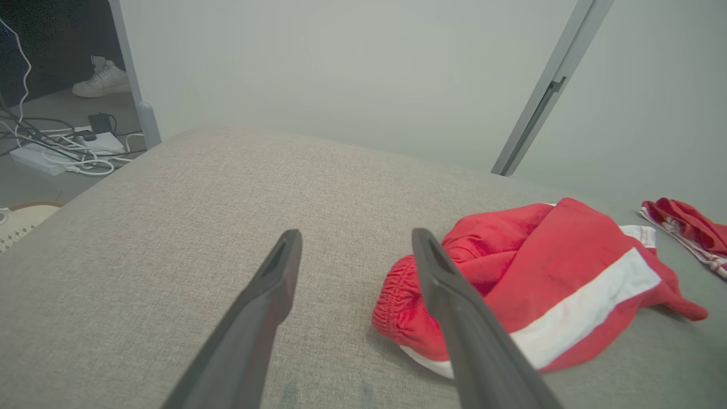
Q: am i right that pixel column 313, row 383 is further from camera than pixel column 377, row 288
A: No
Q: Which sits in front relative to the camera, pixel column 675, row 186 or pixel column 250, row 261?
A: Pixel column 250, row 261
Q: Pixel column 656, row 334: how much farther than pixel column 579, row 390 (centimeters)?
A: About 4.4 centimeters
Q: What's the camera depth reading for pixel column 131, row 328 (centimeters)?
A: About 17.8 centimeters
